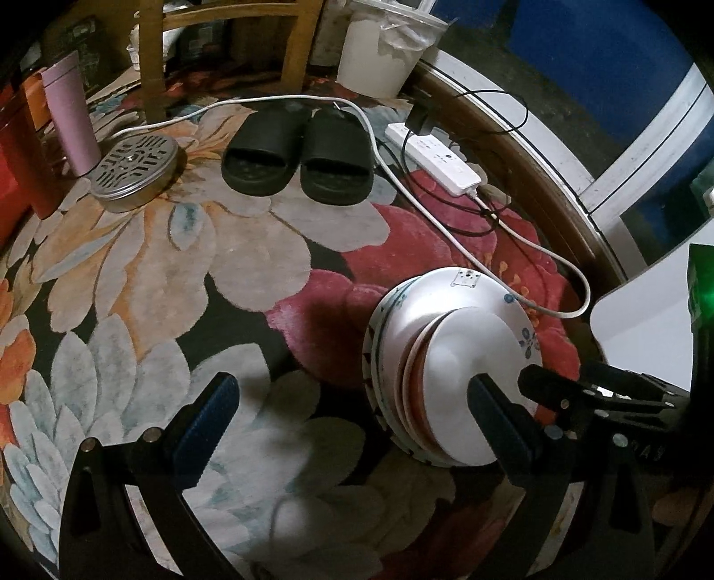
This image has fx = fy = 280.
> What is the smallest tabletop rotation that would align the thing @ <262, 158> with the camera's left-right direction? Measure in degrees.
89°
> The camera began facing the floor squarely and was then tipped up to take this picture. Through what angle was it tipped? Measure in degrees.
31°
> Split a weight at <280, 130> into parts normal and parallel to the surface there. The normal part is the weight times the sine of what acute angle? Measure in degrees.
76°
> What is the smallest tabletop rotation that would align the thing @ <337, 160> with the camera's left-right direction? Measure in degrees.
85°
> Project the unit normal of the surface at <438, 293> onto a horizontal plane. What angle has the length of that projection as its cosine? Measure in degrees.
50°
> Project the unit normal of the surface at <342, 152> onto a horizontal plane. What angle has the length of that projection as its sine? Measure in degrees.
12°
